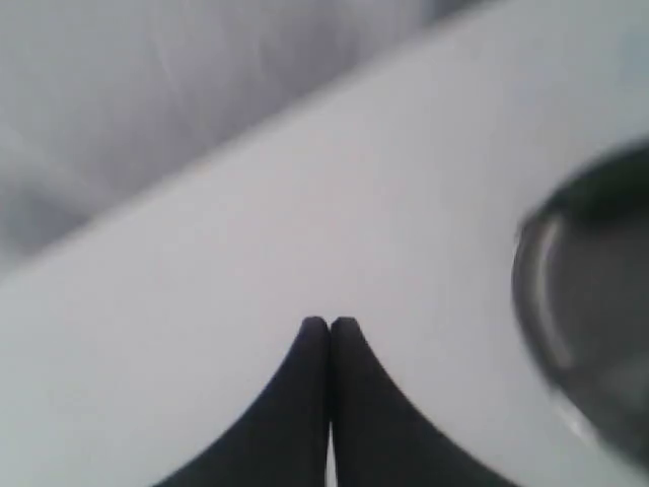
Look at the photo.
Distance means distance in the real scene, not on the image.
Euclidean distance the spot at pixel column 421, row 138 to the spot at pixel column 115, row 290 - 36 centimetres
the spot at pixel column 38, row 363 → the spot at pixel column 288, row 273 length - 30 centimetres
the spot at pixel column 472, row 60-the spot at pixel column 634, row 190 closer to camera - the spot at pixel column 634, row 190
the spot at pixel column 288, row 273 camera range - 44 centimetres
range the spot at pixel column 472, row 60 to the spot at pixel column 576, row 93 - 12 centimetres
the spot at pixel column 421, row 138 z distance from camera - 47 centimetres
